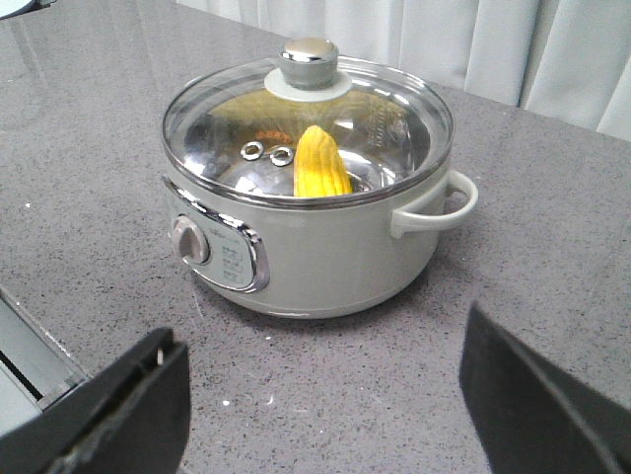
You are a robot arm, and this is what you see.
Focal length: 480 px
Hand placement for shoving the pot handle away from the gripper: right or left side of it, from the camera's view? left
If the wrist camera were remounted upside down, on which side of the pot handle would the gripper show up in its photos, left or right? right
